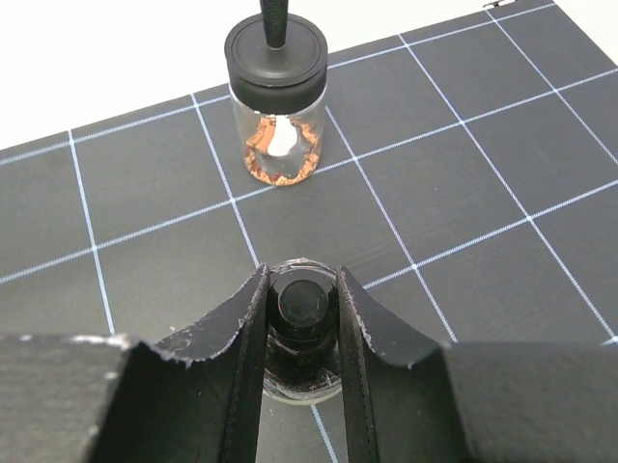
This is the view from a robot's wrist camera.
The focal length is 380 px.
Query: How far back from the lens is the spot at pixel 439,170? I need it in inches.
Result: Looks like 12.6 inches.
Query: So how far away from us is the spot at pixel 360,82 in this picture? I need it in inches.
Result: The camera is 14.0 inches from the spot at pixel 360,82.
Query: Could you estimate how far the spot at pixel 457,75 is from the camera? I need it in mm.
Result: Looks like 364 millimeters.
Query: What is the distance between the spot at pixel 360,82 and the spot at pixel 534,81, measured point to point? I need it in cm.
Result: Approximately 17.1 centimeters.
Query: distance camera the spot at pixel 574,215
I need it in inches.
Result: Depth: 12.1 inches.
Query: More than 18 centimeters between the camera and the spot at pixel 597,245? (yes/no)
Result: Yes.
